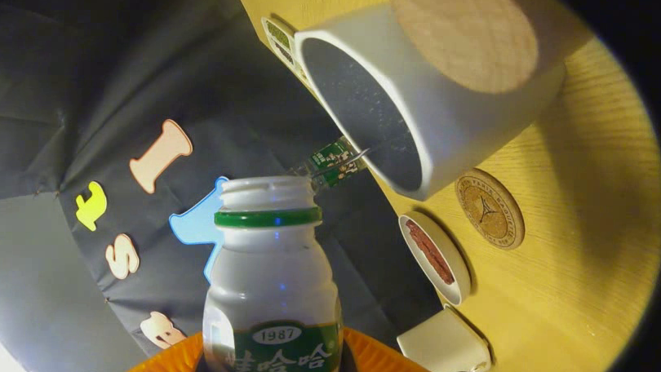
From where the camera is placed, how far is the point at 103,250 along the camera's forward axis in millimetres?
854

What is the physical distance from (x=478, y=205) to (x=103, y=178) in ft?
4.14

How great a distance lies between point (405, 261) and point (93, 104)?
1281mm

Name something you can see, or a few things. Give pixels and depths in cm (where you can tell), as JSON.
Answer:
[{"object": "wooden table", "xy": [575, 245]}, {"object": "small green board", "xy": [334, 159], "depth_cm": 37.5}, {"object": "white cup", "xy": [404, 106]}, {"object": "white plastic bottle", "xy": [273, 310], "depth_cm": 7.8}, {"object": "white block", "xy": [445, 343], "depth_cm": 37.6}, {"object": "round cork coaster", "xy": [490, 208], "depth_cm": 18.7}]

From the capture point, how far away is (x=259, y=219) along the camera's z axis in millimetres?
85

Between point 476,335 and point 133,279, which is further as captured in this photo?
point 133,279

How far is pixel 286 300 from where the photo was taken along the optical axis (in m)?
0.08

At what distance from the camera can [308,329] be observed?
80 millimetres

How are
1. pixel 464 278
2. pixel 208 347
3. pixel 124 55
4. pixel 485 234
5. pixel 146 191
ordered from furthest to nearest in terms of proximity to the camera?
pixel 146 191 > pixel 124 55 > pixel 464 278 > pixel 485 234 > pixel 208 347

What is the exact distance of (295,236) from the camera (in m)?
0.09

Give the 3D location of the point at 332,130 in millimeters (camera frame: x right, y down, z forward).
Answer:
(10, -190, 781)

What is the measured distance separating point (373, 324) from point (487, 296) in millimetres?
558

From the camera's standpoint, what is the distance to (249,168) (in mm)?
797

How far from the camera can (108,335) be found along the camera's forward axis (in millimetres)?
831

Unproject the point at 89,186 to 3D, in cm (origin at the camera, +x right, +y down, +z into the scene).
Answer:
(-107.1, -4.8, 85.2)

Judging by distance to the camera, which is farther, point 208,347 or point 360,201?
point 360,201

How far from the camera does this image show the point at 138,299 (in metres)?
0.83

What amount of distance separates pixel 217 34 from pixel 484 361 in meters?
1.20
